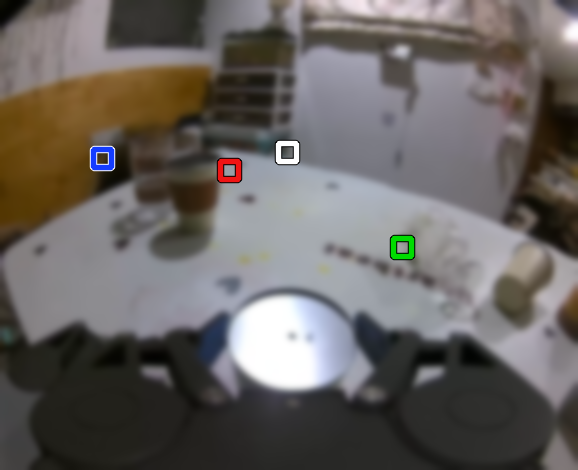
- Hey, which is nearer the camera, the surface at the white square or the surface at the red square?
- the surface at the red square
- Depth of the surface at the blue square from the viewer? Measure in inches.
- roughly 34.1 in
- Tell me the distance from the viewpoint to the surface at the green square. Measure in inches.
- roughly 15.2 in
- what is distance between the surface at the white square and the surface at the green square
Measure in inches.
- roughly 43.0 in
